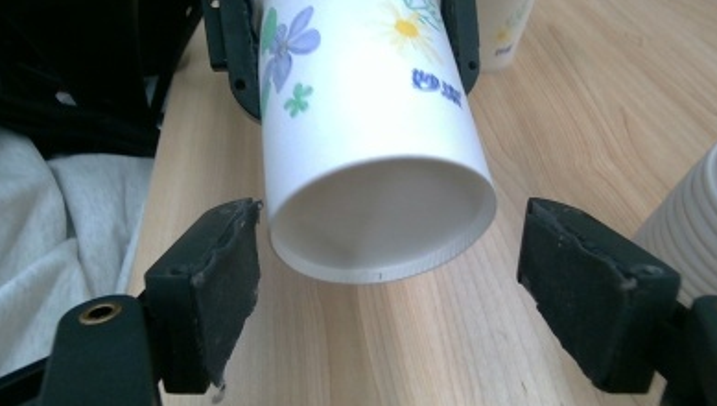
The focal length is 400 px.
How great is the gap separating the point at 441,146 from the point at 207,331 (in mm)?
62

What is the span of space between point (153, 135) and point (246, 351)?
0.718ft

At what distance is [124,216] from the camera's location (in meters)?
0.291

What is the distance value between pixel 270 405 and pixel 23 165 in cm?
23.7

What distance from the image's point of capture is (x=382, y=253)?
0.125m

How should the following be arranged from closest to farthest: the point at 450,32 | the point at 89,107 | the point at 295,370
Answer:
the point at 450,32, the point at 295,370, the point at 89,107

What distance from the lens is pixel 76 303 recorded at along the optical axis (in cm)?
23.1

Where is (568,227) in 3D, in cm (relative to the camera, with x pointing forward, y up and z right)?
(8.3, -0.5, 4.3)

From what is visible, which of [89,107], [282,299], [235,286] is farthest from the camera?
[89,107]

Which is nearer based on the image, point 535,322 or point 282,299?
point 535,322

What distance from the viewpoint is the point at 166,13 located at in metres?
0.348

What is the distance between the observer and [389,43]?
0.330ft

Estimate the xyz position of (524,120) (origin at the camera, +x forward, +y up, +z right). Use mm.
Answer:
(297, 61, 123)

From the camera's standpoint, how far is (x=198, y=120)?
32.9cm

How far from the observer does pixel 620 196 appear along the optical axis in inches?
9.86

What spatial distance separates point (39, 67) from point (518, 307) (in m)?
0.363

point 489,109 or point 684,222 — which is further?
point 489,109

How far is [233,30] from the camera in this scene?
12.1 cm

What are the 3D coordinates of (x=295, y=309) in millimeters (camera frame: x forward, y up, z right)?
(225, -60, -35)

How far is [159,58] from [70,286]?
224mm

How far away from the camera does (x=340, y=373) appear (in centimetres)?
20.3

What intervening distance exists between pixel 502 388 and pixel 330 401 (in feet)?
0.273

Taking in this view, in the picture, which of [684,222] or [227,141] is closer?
[684,222]
